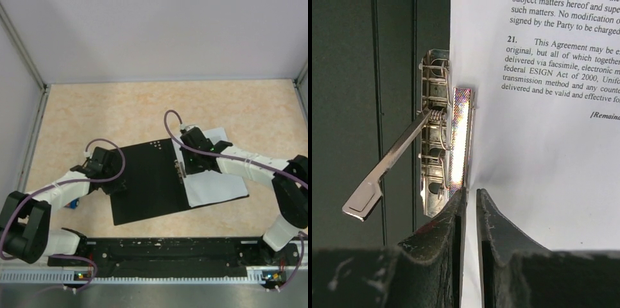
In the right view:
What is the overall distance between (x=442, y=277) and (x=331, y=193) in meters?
0.144

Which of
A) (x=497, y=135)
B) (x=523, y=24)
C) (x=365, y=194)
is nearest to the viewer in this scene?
(x=365, y=194)

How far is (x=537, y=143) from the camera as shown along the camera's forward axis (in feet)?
0.488

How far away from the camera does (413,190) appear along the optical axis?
6.74 inches

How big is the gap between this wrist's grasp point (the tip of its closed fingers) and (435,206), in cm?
3.2

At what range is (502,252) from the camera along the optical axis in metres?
0.068

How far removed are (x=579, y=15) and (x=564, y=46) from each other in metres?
0.015

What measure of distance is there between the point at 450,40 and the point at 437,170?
7.1cm

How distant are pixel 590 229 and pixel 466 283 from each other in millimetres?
88

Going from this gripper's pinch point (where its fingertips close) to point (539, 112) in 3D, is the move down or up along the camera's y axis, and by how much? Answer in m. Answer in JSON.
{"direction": "up", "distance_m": 0.043}

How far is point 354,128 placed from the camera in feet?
0.536

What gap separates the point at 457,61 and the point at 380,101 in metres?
0.049

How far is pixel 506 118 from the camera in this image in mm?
147

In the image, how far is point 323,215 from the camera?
0.188 metres

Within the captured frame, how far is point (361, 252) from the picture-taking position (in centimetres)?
3.4

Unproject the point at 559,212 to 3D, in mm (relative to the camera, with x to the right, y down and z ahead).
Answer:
(55, 35, 160)

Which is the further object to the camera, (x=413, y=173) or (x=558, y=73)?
(x=413, y=173)

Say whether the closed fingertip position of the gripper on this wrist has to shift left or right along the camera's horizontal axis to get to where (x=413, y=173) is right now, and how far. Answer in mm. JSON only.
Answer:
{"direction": "left", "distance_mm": 34}

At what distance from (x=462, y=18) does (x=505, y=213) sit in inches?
4.28

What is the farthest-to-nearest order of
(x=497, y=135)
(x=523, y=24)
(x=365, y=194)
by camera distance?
(x=497, y=135)
(x=523, y=24)
(x=365, y=194)

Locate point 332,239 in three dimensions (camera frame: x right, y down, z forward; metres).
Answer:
(-0.092, 0.059, 0.195)

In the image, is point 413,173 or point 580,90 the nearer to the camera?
point 580,90

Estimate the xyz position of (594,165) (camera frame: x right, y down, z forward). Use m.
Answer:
(0.070, 0.007, 0.148)

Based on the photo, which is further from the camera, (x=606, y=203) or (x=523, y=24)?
(x=606, y=203)

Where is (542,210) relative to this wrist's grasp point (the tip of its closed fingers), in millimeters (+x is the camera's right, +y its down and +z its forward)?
(42, 12, 13)

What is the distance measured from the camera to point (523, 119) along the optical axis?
0.145 meters

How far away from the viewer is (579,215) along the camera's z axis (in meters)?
0.159
